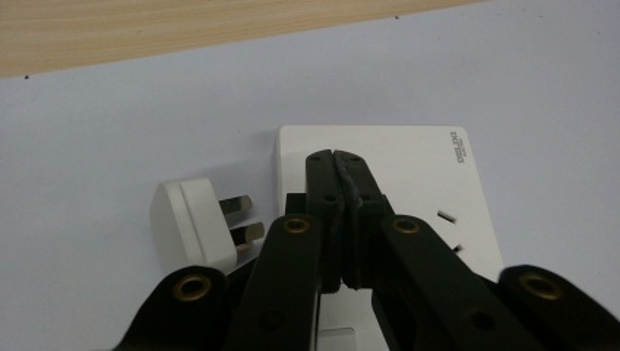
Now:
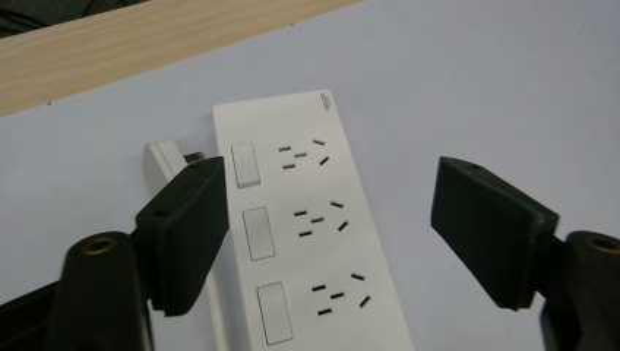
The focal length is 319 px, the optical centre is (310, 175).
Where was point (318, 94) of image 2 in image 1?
[446, 132]
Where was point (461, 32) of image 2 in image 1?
out of view
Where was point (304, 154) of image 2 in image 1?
hidden
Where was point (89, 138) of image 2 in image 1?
[77, 142]
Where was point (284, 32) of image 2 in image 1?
[384, 26]
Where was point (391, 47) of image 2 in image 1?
[533, 71]
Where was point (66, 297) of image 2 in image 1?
on the gripper
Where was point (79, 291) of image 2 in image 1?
on the gripper
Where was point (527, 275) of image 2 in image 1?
on the gripper
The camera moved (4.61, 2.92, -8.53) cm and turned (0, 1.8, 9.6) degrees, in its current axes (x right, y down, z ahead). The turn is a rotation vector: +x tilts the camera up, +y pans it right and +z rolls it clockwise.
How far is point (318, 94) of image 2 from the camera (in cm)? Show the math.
Match in image 1: (446, 132)
Lens distortion: small
With the camera's turn undone = (446, 132) rotated by (0, -1.8, -9.6) degrees = (425, 112)
Shift in x = 425 - 318 = 107 px
Pixels from centre = 425 - 310 = 115 px
Depth = (focal length * move right - pixels from centre * move ahead) / shift = (319 * 4.61 - 115 * (-8.53)) / 107 = (1470.59 - (-980.95)) / 107 = 2451.54 / 107 = 22.9 cm
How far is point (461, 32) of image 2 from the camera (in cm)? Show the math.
Match in image 1: out of view, so can't triangulate
Depth ≈ 29.9 cm
